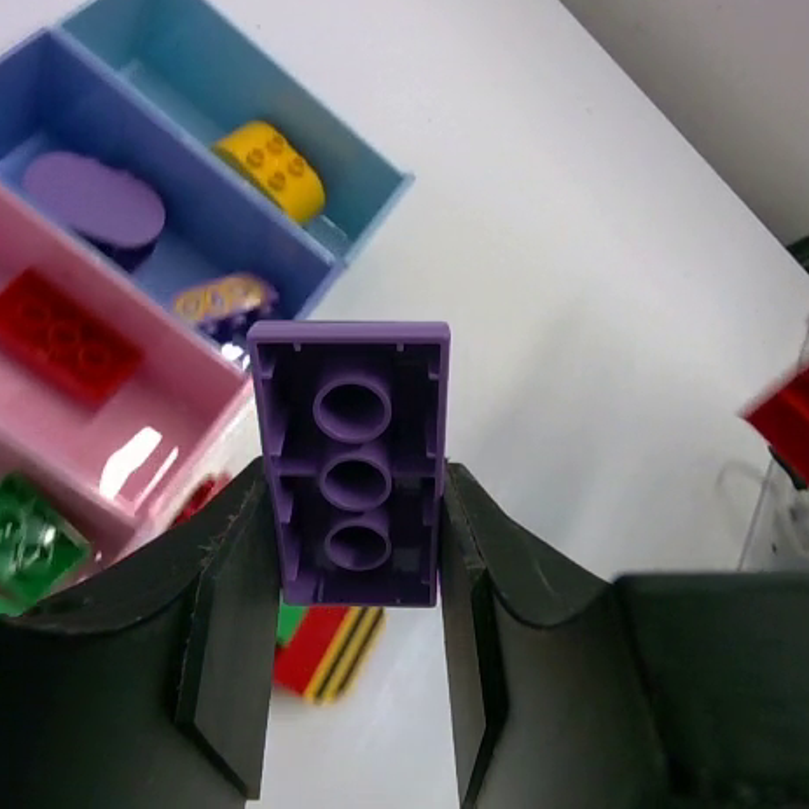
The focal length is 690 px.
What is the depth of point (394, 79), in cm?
48.3
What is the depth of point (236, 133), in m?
0.365
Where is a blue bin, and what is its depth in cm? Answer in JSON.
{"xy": [151, 27], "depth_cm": 36.4}
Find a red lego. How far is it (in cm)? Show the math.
Position in the image: (34, 320)
Edges: (36, 371), (82, 308)
Size in pixels = √((82 − 36)² + (371 − 308)²) = 78 px
Physical size ≈ 3.5 cm
Distance = focal length × physical size ÷ size in pixels = 690 × 3.5 ÷ 78 = 31.0 cm
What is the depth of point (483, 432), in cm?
42.8
